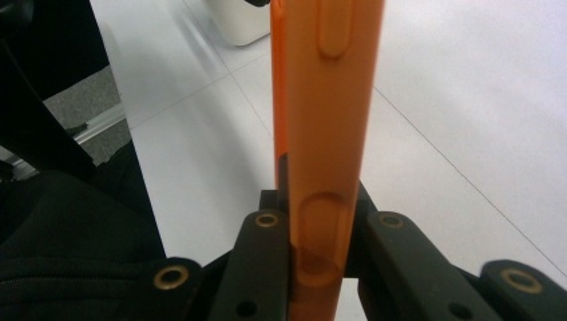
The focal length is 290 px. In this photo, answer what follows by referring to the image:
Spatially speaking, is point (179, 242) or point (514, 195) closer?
point (514, 195)

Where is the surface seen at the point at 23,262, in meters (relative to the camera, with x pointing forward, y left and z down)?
(0.170, 0.153, 0.061)

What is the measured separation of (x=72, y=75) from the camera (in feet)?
3.608

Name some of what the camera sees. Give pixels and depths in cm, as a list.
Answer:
- case [328,100]: 5.2 cm

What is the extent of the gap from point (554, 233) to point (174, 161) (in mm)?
260

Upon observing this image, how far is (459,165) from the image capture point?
0.632 feet

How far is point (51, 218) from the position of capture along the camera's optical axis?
219mm

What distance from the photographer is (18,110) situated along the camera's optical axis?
1.121ft

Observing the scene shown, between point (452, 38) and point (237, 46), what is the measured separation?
192 millimetres

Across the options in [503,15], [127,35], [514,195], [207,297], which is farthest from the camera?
[127,35]

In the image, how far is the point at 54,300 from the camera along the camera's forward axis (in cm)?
17.1

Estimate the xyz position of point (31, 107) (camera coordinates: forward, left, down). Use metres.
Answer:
(0.352, 0.307, -0.064)

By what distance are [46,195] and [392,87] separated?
0.990ft

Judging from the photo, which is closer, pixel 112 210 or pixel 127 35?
pixel 112 210

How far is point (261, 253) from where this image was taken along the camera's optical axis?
65 millimetres

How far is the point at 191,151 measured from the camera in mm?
243

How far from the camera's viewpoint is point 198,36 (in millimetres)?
310

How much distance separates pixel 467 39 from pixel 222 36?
22.6 centimetres
